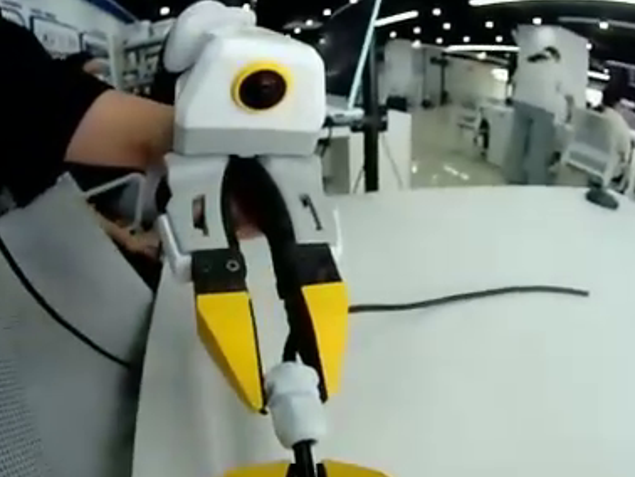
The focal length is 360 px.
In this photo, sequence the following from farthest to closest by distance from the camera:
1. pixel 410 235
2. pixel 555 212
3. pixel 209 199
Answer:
1. pixel 555 212
2. pixel 410 235
3. pixel 209 199

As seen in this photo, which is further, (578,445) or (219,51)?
(578,445)

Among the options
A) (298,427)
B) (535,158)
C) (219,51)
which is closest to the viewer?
(298,427)

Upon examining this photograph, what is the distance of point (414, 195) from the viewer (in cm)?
63.9

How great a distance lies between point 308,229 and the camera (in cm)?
17.5

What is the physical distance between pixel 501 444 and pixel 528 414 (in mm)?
40

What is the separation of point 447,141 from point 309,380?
5.007 meters

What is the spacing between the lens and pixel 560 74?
2583 mm

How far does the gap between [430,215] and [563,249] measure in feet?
0.733

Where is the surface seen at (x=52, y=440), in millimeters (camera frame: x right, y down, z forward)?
(-168, 123, 151)

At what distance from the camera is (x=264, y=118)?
165 mm

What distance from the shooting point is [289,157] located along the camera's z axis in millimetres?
193

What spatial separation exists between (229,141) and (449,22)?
6.112 m

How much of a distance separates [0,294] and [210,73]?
0.205 m

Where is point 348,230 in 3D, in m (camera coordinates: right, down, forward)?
(0.044, -0.011, 0.500)

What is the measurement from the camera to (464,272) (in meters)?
0.392

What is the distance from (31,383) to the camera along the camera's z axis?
162 millimetres

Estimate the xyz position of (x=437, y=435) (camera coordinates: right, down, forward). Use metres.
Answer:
(0.084, 0.129, 0.203)

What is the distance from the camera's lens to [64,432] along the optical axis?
164 millimetres

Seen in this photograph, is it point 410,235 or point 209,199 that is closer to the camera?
point 209,199

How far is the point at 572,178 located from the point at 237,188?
10.617 feet

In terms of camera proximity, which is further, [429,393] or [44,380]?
[429,393]

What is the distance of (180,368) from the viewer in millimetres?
263
